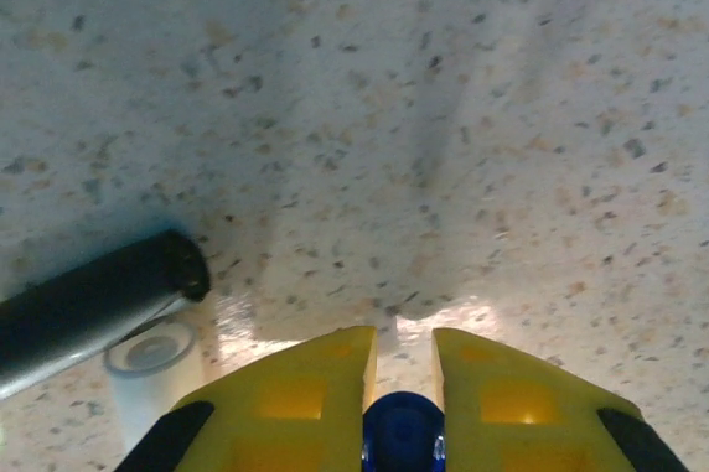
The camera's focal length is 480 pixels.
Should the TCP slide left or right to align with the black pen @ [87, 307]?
Left.
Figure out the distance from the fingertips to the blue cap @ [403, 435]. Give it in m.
0.017 metres.
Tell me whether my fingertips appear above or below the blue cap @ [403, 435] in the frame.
Above.
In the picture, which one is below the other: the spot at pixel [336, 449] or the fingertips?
The spot at pixel [336, 449].
